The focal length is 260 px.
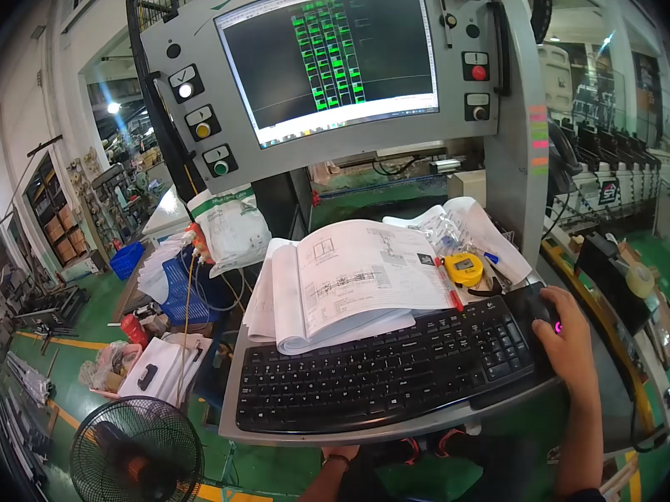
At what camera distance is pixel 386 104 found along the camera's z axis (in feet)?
1.321

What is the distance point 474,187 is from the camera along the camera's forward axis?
126.5 cm

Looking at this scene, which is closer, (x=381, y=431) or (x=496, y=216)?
(x=381, y=431)

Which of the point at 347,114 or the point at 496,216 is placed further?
the point at 496,216

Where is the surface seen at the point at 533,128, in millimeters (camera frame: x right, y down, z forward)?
(363, -226, 328)

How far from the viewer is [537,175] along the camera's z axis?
36.7cm

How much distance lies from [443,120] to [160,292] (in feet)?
3.625

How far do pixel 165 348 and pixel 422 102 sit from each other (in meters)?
1.128

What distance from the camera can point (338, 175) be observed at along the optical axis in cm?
393.4

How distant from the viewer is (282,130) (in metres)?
0.426

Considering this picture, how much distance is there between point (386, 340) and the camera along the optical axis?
0.358 metres

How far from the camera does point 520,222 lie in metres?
0.435

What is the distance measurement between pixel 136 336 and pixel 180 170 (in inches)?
29.39

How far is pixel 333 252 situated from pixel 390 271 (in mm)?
96

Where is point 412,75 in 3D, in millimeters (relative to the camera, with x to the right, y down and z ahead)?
(134, -310, 364)

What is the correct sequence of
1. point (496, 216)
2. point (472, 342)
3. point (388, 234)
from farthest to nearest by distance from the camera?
point (496, 216), point (388, 234), point (472, 342)

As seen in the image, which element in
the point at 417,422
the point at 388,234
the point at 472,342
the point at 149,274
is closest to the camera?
the point at 417,422

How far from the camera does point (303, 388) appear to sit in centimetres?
32.5

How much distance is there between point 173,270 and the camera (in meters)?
0.834

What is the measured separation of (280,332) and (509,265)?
1.393ft

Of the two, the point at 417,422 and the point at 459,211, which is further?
the point at 459,211

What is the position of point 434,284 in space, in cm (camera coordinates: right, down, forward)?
(16.3, 5.5, 40.1)

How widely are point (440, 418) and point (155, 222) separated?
85.34 inches
